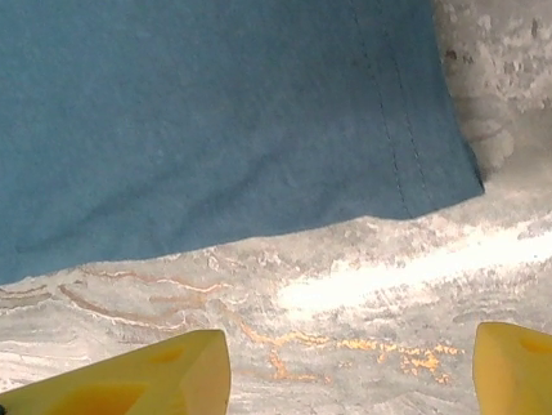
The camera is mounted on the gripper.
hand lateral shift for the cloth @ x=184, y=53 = 1.7 inches left
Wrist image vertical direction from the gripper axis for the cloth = up
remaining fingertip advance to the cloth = 2.6 inches
